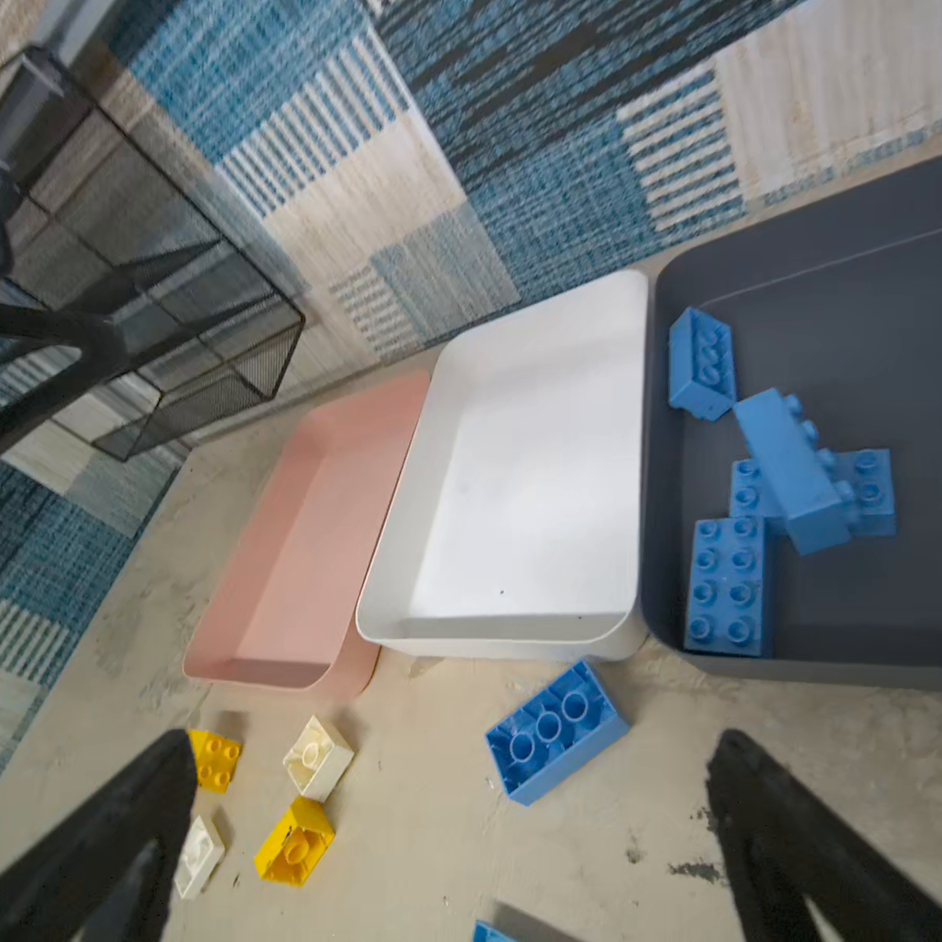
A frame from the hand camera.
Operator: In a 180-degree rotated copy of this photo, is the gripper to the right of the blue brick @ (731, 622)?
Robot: yes
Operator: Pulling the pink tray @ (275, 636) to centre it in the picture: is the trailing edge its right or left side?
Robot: left
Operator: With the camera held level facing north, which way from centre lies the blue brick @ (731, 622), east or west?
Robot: east
